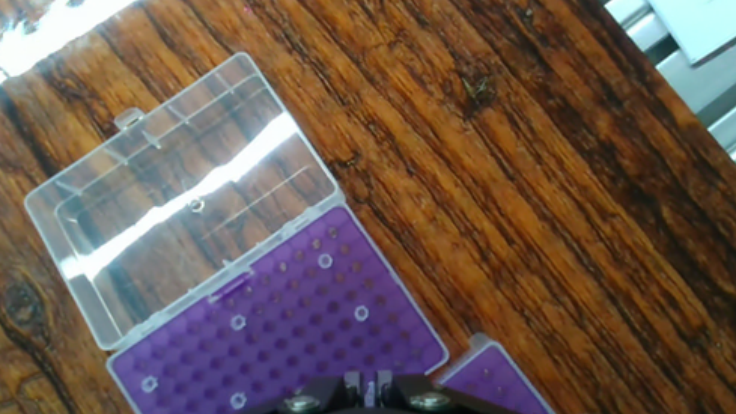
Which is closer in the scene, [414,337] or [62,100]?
[414,337]

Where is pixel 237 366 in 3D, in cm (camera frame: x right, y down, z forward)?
(-5.5, 6.7, 29.0)

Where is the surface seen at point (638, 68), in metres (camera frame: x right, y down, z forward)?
(0.135, -0.069, 0.336)

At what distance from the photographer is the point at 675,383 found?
32.5 centimetres

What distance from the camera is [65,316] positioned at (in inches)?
13.46

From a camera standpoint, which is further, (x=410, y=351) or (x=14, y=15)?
(x=14, y=15)

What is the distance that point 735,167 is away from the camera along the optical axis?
1.085 feet

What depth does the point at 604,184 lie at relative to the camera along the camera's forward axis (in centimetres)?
33.3

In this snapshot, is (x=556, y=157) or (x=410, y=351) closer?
(x=410, y=351)

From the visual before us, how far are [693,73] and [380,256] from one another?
0.607 feet

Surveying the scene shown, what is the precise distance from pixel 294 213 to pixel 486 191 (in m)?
0.096

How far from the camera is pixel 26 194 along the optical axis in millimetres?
346

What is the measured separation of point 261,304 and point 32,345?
132 mm

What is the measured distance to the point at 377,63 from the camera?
13.48 inches

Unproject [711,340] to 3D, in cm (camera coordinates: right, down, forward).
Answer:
(16.4, 6.4, 32.5)

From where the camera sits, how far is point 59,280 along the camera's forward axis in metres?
0.343

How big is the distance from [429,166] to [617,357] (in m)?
0.129

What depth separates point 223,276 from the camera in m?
0.298

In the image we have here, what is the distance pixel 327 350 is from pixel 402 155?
10.5 cm

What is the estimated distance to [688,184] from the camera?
1.086 ft

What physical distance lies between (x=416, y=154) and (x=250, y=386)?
0.443ft
